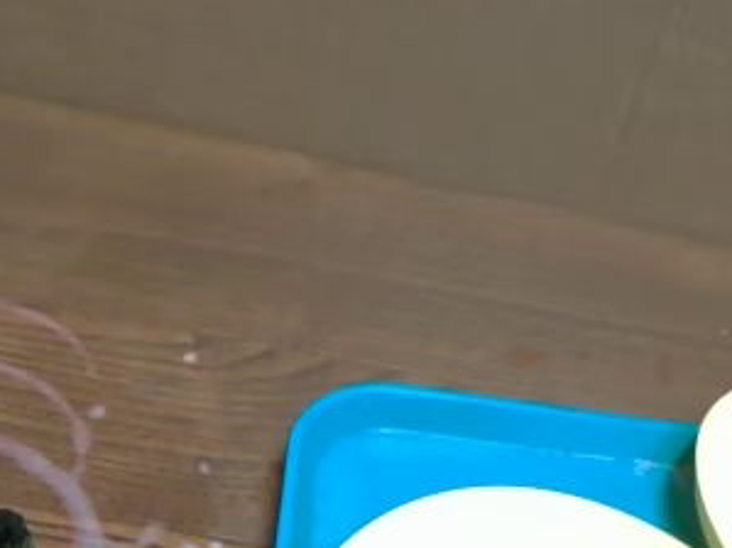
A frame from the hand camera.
What depth would a depth sensor at the camera report for the spot at 596,59?
57.3cm

The spot at 351,316 or the spot at 512,13, farther from camera?
The spot at 512,13

Give an estimate of the distance between the spot at 172,118 and the spot at 351,316.
27.3cm

Give the depth of the spot at 485,368 relative to the camera.
41.8cm

How far does the camera sit from the spot at 488,414?
36.2cm

Is the separation between the spot at 172,118 and the camera under 150cm? Return a boolean.
True

How far away from the viewer does the spot at 370,314 sit?
44.3cm

